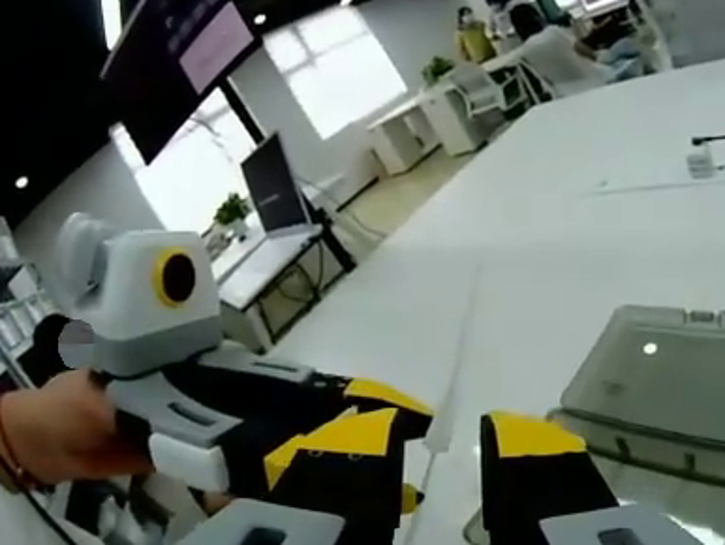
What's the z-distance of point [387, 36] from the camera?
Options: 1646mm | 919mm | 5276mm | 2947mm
5276mm
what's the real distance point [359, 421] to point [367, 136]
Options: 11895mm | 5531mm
5531mm
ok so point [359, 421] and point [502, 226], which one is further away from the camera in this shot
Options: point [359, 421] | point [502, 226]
point [502, 226]
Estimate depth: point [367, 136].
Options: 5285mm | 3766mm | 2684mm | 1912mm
5285mm
